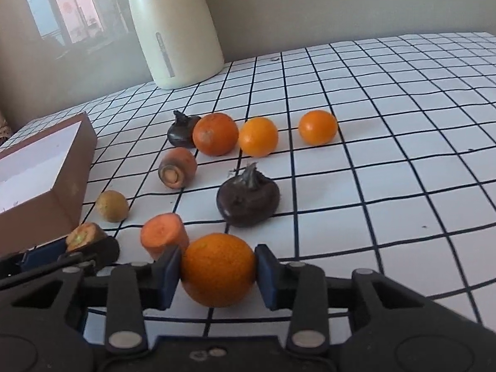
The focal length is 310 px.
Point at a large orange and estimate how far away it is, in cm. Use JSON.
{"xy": [218, 268], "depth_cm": 11.9}
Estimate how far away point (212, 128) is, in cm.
28.0
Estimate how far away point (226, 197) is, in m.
0.207
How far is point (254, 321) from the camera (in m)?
0.149
